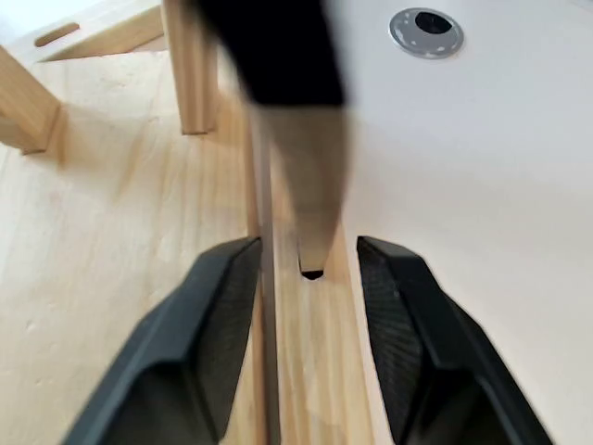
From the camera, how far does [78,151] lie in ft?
0.47

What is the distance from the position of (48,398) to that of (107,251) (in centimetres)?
5.8

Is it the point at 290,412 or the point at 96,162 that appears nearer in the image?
the point at 290,412

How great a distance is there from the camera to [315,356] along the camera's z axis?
0.11 m

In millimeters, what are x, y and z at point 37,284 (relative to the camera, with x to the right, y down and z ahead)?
(-111, 21, 118)

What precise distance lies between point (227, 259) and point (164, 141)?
10.7 centimetres

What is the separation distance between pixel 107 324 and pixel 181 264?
0.04m

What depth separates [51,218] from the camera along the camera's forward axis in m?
0.13

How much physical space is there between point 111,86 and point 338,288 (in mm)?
169

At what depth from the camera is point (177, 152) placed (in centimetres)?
14.5

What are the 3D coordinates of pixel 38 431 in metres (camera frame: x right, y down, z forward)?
(-0.095, 0.070, 0.098)

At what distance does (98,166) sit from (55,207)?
1.07 inches

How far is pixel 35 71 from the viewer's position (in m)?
0.16

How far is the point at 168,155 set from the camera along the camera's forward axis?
0.14 metres

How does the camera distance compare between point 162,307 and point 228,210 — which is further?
point 228,210

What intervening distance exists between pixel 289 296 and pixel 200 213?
0.06 m

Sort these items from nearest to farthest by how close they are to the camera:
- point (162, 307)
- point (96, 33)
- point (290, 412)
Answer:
point (162, 307) < point (290, 412) < point (96, 33)

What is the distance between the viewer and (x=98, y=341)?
0.11 m

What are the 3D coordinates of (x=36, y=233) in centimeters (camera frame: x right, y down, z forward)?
(-12.0, -0.1, 12.7)

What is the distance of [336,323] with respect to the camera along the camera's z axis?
116 mm

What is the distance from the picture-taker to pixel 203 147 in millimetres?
145

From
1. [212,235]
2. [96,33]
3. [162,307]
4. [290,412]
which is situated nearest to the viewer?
[162,307]
